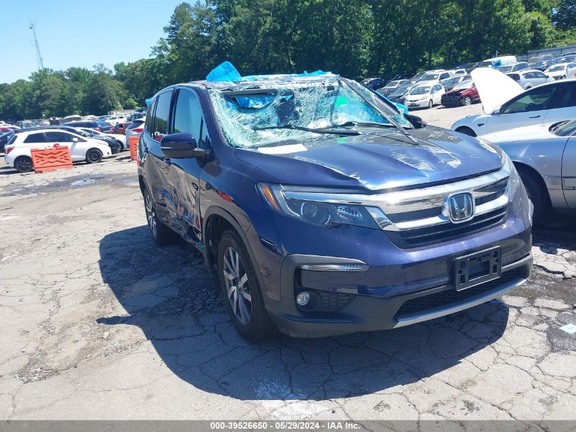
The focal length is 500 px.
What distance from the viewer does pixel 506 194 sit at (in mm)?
3331

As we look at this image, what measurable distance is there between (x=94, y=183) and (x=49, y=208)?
3.46 meters

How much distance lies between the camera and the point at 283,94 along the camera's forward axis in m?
4.32

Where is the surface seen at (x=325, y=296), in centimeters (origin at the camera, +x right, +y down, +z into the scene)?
(22, 47, 293)

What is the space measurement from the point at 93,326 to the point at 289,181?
7.76 feet

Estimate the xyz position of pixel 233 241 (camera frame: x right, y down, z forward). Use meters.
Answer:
(-0.37, 0.17, 3.44)

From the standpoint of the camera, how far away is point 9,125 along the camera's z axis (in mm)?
46018

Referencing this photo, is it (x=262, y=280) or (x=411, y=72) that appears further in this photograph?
(x=411, y=72)

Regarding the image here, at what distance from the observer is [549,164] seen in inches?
202

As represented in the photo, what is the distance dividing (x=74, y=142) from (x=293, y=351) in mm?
17866

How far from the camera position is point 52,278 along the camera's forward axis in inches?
221

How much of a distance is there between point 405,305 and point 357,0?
54.2 m

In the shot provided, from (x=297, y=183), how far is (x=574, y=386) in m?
1.98

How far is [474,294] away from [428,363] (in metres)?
0.54

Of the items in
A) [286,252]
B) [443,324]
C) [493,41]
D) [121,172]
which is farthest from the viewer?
[493,41]

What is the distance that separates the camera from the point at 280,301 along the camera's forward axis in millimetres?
3029

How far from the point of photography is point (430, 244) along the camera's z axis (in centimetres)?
292

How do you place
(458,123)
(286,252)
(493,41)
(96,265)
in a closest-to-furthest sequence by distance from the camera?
(286,252) → (96,265) → (458,123) → (493,41)

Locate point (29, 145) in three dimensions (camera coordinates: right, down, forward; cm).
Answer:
(-954, -262, 1841)

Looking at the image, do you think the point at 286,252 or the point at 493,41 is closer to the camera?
the point at 286,252

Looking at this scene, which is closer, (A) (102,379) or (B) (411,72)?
(A) (102,379)

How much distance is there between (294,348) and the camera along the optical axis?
3.55m

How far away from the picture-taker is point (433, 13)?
51646 mm
